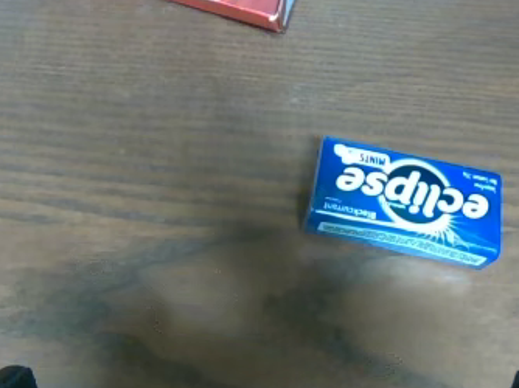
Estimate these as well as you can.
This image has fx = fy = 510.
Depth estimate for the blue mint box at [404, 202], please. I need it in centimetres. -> 19.8cm
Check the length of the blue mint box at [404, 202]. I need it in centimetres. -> 7.6cm
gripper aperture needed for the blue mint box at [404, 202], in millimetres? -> 39mm
